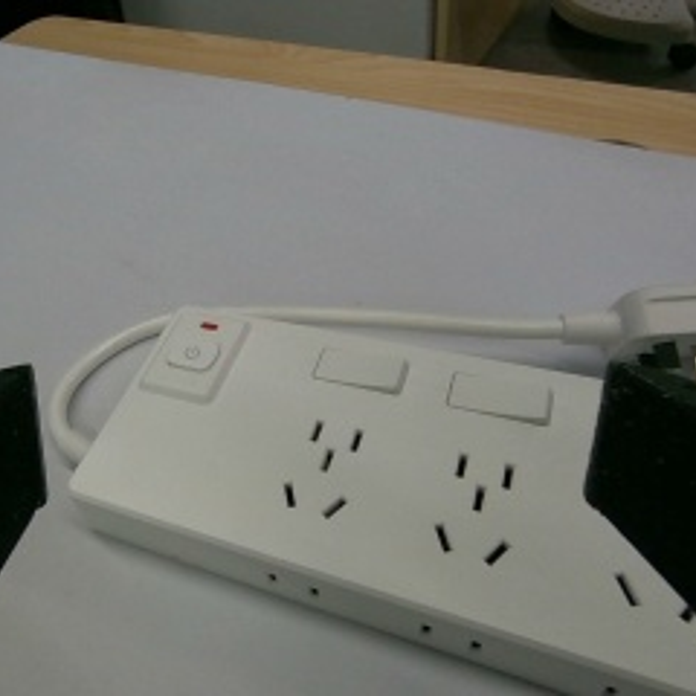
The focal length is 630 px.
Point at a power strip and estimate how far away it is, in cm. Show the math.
Position in the image: (349, 468)
Edge pixels: (400, 636), (493, 365)
Apparent size = √((493 − 400)² + (636 − 365)²) = 287 px
Physical size ≈ 8.7 cm
Depth = focal length × physical size / apparent size = 630 × 8.7 / 287 = 19.1 cm
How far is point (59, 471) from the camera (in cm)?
23.1
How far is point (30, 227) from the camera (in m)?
0.343
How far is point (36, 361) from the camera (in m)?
0.272
